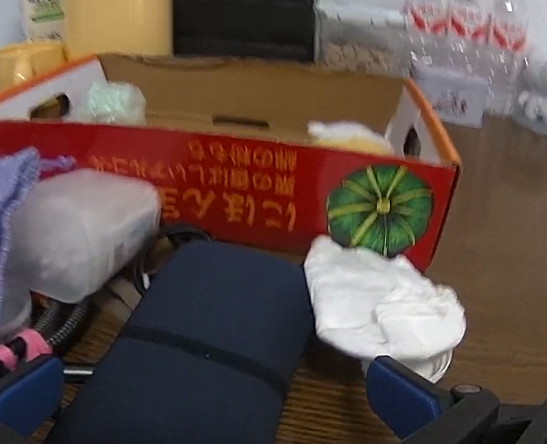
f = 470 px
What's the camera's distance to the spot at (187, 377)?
The camera is separated from the spot at (187, 377) by 15.4 centimeters.
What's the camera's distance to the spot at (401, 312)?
The camera is separated from the spot at (401, 312) by 18.2 centimeters.
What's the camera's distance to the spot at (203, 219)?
The camera is separated from the spot at (203, 219) by 27.6 centimeters.
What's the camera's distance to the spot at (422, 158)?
The camera is separated from the spot at (422, 158) by 31.1 centimeters.
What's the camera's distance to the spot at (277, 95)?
The camera is separated from the spot at (277, 95) by 45.9 centimeters.
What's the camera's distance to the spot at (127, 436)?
The camera is separated from the spot at (127, 436) by 13.3 centimeters.
